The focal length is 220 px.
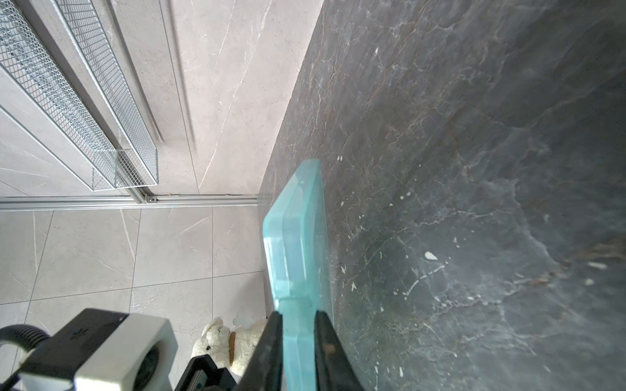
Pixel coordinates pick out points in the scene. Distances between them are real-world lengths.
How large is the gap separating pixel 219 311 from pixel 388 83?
0.823 metres

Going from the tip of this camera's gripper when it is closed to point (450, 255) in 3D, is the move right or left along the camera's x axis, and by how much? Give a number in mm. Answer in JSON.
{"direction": "right", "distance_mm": 99}

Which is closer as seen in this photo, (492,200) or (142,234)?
(492,200)

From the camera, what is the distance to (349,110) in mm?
254

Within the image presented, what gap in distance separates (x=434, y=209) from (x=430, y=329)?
8.3cm

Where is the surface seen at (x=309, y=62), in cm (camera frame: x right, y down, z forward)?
(1.3, -20.5, 36.0)

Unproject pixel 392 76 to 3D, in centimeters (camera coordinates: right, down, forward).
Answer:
(7.9, -9.8, 19.2)

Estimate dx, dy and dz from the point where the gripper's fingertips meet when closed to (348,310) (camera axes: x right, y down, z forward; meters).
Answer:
(0.055, 0.077, 0.167)

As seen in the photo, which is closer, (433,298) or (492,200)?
(492,200)

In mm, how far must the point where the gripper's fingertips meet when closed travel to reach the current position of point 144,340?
70

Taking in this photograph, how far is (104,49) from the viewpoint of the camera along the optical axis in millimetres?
329

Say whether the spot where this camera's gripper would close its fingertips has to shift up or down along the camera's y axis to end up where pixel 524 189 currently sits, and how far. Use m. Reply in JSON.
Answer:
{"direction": "up", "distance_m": 0.053}

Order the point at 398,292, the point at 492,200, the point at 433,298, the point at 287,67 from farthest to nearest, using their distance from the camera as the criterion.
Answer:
the point at 287,67 > the point at 398,292 > the point at 433,298 > the point at 492,200

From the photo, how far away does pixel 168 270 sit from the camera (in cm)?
77.0

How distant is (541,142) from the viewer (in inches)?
4.11

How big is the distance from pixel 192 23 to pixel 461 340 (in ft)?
1.580

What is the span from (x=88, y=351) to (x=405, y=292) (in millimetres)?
197

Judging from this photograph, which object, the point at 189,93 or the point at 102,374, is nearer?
the point at 102,374

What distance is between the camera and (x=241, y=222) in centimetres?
90.6

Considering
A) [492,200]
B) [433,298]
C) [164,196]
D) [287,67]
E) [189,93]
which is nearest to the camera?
[492,200]

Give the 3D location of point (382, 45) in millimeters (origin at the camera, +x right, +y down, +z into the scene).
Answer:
(75, -129, 202)

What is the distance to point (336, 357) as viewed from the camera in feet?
0.219

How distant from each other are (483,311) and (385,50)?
0.203m

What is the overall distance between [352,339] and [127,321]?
0.748 feet

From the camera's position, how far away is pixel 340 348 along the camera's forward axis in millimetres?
71

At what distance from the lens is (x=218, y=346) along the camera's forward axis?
0.572m

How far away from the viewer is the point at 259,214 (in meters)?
0.830
